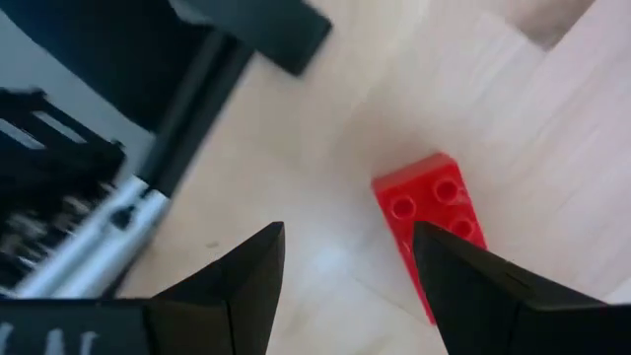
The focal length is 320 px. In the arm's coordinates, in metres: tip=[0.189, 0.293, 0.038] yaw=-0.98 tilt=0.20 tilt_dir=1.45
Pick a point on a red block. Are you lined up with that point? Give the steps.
Red block: at (421, 193)
Where the gripper would land: (350, 206)
Offset right in the picture ≈ 0.026 m
Offset up in the picture ≈ 0.012 m
Picture right, in the arm's axes = (cos(yaw), sin(yaw)) = (cos(-0.98), sin(-0.98)) = (0.557, -0.830)
Picture up, in the arm's axes = (-sin(yaw), cos(yaw)) = (0.830, 0.557)
Move = offset right × picture right + offset up × picture up = 0.026 × (0.557, -0.830) + 0.012 × (0.830, 0.557) = (0.024, -0.015) m
Goal = tip + move = (0.189, 0.293) + (0.024, -0.015) = (0.213, 0.278) m
Distance to move = √(0.024² + (-0.015)²) = 0.028 m
Lined up (within 0.02 m)? 0.028 ≥ 0.02, so no
